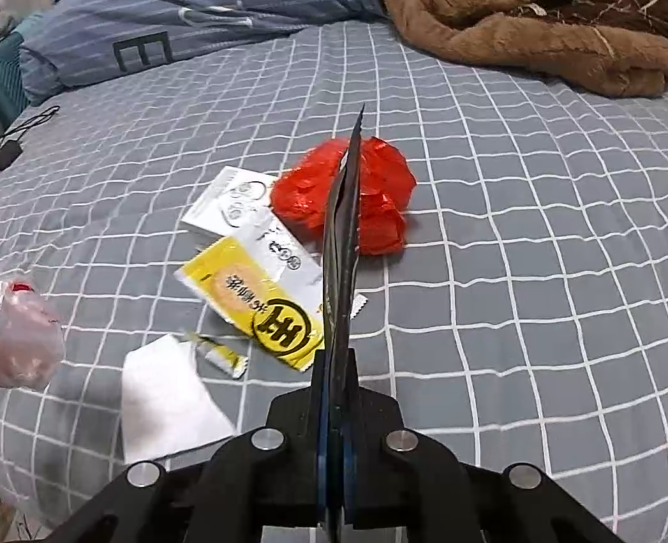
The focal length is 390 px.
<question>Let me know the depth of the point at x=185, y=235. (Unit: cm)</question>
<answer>I'd say 35.9 cm.</answer>
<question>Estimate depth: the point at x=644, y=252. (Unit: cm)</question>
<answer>I'd estimate 26.7 cm.</answer>
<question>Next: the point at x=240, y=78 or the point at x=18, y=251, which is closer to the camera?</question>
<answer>The point at x=18, y=251 is nearer.</answer>
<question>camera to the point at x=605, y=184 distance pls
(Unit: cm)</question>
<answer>Roughly 31.9 cm from the viewpoint.</answer>
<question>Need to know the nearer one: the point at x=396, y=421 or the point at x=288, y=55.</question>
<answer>The point at x=396, y=421 sits closer.</answer>
